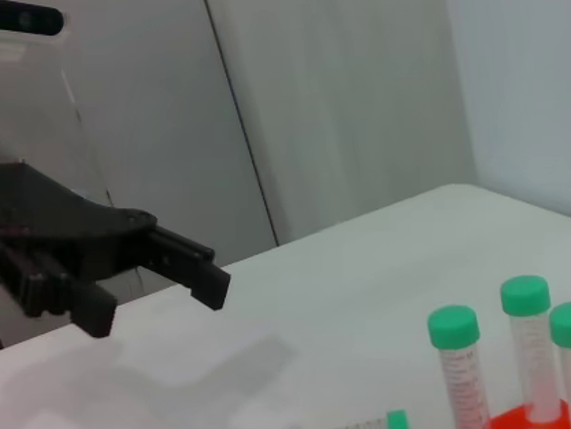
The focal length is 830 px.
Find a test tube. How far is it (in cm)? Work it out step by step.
Location: (523, 292)
Edge pixels: (523, 275), (538, 423)
Span in pixels = sqrt((538 - 523)**2 + (423 - 275)**2) = 149 px
Real span ~ 6.2 cm
Depth = focal length * real span / span in pixels = 830 * 6.2 / 149 = 34.5 cm
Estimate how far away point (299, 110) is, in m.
1.37
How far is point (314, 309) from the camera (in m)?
0.68
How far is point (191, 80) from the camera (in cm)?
155.9
